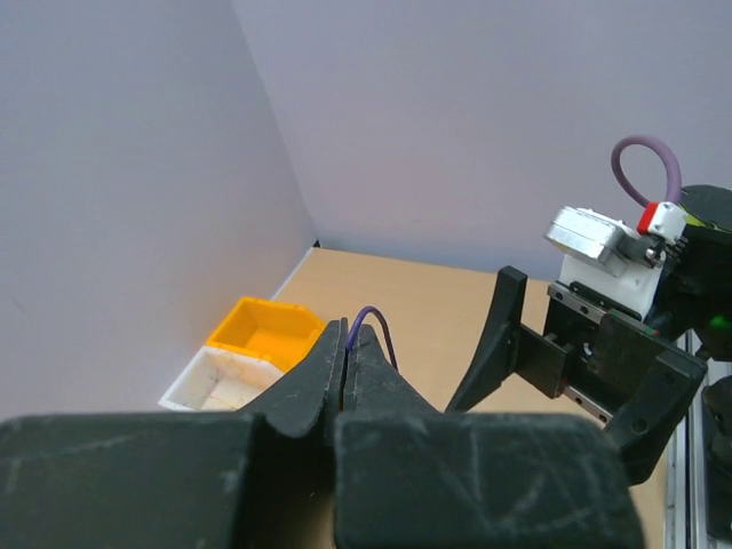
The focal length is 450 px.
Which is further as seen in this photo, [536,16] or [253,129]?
[253,129]

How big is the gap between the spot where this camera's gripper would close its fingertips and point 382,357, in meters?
0.04

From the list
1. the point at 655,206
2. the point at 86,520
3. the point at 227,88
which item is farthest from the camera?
the point at 227,88

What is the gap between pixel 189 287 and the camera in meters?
0.74

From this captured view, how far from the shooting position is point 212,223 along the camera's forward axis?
2.504ft

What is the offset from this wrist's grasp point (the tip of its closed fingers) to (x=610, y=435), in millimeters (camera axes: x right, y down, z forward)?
(151, 77, 118)

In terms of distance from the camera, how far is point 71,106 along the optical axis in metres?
0.53

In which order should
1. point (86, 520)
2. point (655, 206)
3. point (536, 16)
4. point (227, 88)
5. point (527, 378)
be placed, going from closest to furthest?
point (86, 520), point (655, 206), point (527, 378), point (536, 16), point (227, 88)

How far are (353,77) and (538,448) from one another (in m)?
0.78

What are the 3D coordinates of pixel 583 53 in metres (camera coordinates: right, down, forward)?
(0.278, -0.295, 0.574)

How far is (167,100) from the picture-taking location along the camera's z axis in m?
0.65

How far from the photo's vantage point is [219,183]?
0.76 metres

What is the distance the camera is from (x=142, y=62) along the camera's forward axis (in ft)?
1.98

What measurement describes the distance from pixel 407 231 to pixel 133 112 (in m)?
0.53

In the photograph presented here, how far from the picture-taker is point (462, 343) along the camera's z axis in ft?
2.47

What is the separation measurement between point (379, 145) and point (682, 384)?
2.154 feet

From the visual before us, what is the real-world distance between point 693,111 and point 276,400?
2.273 feet

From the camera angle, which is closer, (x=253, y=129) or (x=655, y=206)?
(x=655, y=206)

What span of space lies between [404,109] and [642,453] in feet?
2.02

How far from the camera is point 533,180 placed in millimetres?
726

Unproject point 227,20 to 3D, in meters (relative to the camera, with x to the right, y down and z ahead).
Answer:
(-0.231, -0.423, 0.718)

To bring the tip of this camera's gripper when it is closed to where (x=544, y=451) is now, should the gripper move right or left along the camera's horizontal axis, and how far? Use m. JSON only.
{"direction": "right", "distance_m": 0.019}

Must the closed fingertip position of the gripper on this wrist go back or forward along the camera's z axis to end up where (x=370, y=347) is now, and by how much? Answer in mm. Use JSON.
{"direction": "back", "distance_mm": 33}

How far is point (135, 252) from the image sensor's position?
0.65 metres

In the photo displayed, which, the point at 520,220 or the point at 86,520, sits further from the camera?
the point at 520,220

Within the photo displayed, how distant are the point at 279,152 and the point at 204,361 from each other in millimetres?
425

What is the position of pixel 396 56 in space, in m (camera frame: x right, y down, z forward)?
(0.041, -0.343, 0.681)
